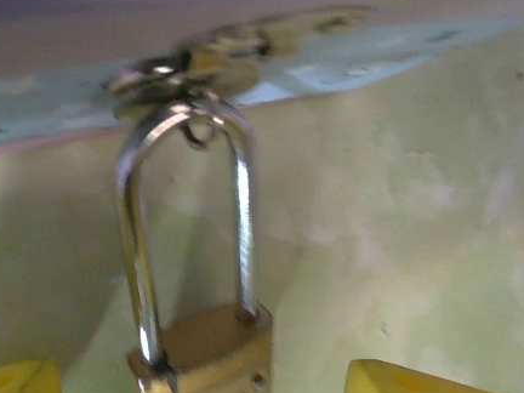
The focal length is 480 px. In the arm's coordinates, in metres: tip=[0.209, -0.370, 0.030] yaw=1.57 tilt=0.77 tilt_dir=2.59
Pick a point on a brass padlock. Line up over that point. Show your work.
Brass padlock: pixel (203, 365)
Where the gripper would land: (201, 353)
Offset right in the picture ≈ -0.003 m
Offset up in the picture ≈ -0.001 m
Picture right, in the arm's axes = (cos(yaw), sin(yaw)) = (cos(1.57), sin(1.57)) = (0.001, 1.000)
Picture up, in the arm's axes = (-sin(yaw), cos(yaw)) = (-1.000, 0.001)
Move = offset right × picture right + offset up × picture up = -0.003 × (0.001, 1.000) + (-0.001) × (-1.000, 0.001) = (0.001, -0.003) m
Goal = tip + move = (0.209, -0.370) + (0.001, -0.003) = (0.210, -0.373) m
Distance to move = √(0.001² + (-0.003)²) = 0.003 m
Lined up before moving (within 0.02 m)? 0.003 < 0.02, so yes
